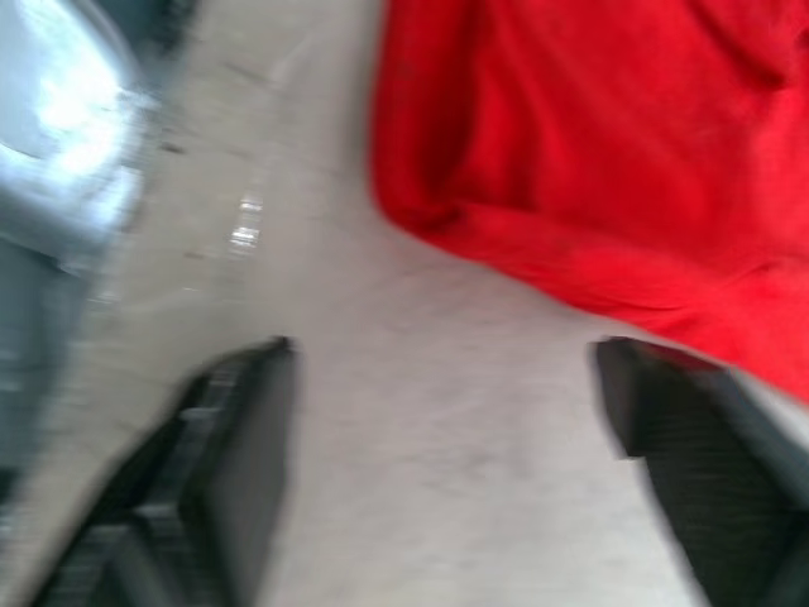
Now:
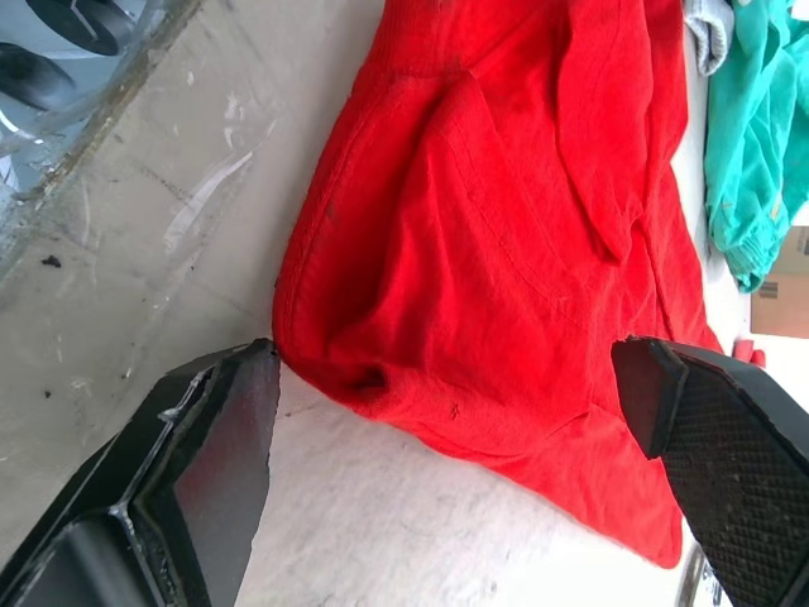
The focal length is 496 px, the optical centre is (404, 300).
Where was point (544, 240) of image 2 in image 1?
[666, 72]
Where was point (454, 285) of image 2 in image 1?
[555, 126]
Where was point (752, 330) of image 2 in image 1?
out of view
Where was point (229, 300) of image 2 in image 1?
[327, 169]
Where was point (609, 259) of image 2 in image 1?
[769, 84]
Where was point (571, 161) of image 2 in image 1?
out of view
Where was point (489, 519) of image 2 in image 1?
hidden
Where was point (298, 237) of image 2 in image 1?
[378, 101]
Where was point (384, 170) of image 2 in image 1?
[448, 18]
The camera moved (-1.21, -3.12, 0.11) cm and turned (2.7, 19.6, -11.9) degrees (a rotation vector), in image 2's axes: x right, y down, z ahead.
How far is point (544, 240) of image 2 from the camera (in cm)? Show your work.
Same point in image 1: (666, 72)
Lens distortion: small
With the camera's turn undone = (666, 72) rotated by (-2.7, -19.6, 11.9) degrees = (507, 159)
Shift in y = 159 - 240 = -81 px
Pixels from centre = 159 - 300 = -141 px
Depth = (focal length * move down - pixels from centre * move ahead) / shift = (496 * (-3.12) - (-141) * 0.11) / (-81) = (-1547.52 - (-15.51)) / (-81) = -1532.01 / (-81) = 18.9 cm
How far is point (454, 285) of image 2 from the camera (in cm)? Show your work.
Same point in image 1: (555, 126)
Lens distortion: small
With the camera's turn undone = (555, 126) rotated by (-2.7, -19.6, 11.9) degrees = (409, 176)
Shift in y = 176 - 285 = -109 px
Pixels from centre = 176 - 300 = -124 px
Depth = (focal length * move down - pixels from centre * move ahead) / shift = (496 * (-3.12) - (-124) * 0.11) / (-109) = (-1547.52 - (-13.64)) / (-109) = -1533.88 / (-109) = 14.1 cm
